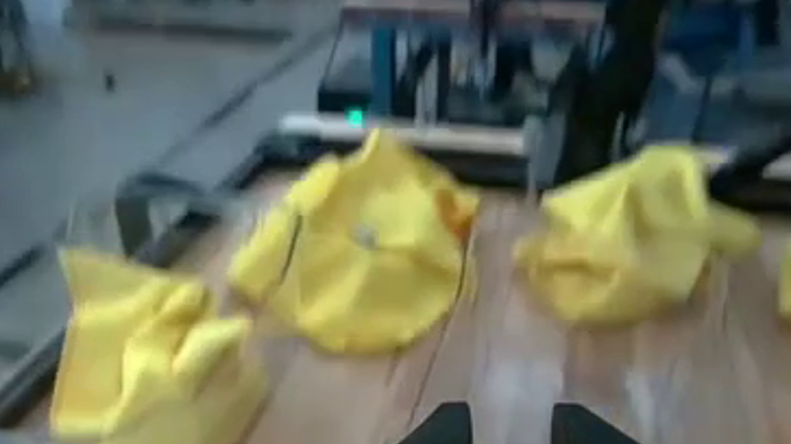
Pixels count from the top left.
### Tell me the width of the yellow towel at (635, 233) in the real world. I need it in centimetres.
16.8

